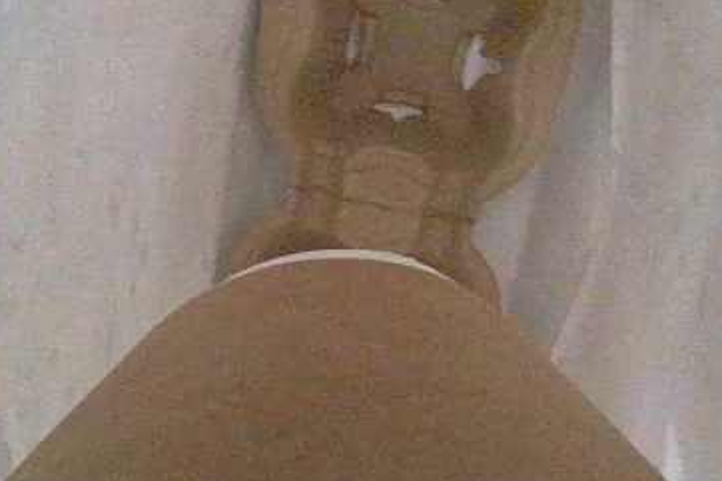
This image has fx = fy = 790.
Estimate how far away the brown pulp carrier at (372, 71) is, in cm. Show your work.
True span ~ 11.9 cm
Opposite edges: (257, 58), (560, 93)
Apparent span = sqrt((560 - 257)**2 + (93 - 58)**2) = 305 px
Depth = focal length * true span / apparent span = 790 * 11.9 / 305 = 30.8 cm
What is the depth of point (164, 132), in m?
0.320
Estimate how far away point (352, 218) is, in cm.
31.0
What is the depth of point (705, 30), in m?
0.301
